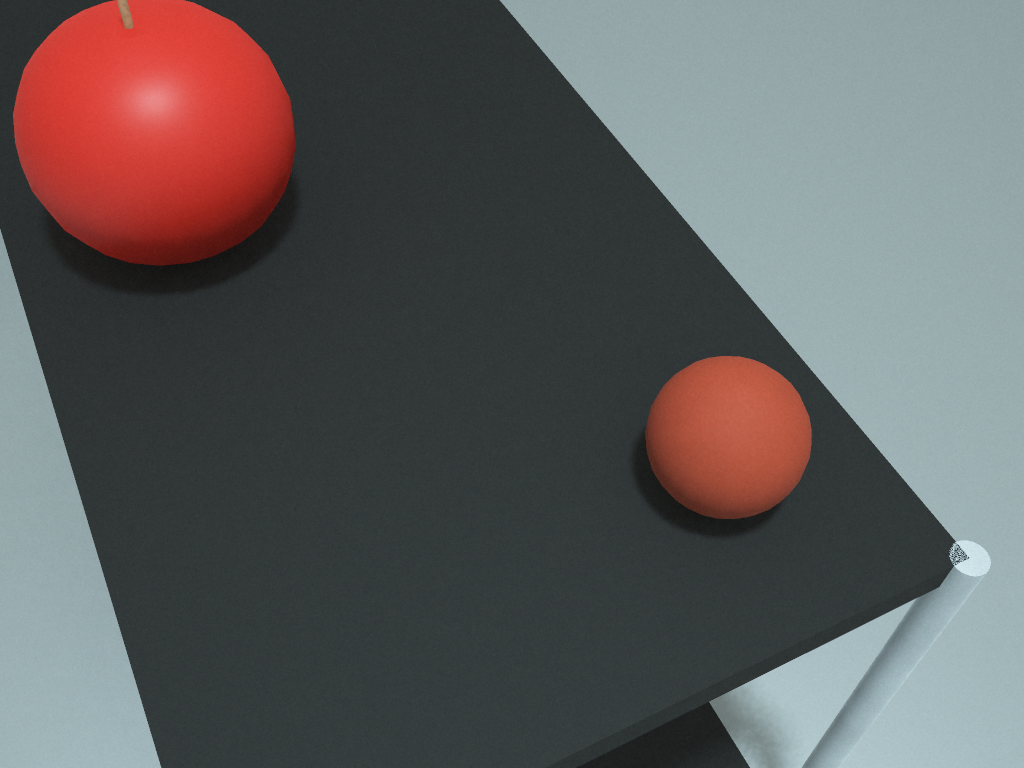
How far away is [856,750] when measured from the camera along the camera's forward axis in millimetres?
467

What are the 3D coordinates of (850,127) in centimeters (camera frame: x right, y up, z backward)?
(22.5, 17.0, -72.7)

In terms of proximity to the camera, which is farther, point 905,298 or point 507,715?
point 905,298

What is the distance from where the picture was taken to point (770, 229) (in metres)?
0.664

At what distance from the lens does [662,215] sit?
346 mm

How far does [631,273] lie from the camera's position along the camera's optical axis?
1.081 ft

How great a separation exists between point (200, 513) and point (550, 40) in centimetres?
58.5

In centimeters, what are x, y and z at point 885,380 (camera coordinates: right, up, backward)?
(20.2, 0.2, -59.4)

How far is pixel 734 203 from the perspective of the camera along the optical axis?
678mm

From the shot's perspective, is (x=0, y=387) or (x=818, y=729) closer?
(x=818, y=729)

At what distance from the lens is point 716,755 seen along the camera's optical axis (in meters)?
0.453

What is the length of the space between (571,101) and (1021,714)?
1.085ft

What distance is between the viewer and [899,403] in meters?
0.584

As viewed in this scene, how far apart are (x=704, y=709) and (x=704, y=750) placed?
0.70 inches

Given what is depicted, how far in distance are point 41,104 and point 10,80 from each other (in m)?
0.118

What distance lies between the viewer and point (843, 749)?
36.2 cm

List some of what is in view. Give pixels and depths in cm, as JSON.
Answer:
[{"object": "ball", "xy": [728, 437], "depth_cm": 24.9}]

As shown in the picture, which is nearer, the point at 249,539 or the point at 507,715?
the point at 507,715
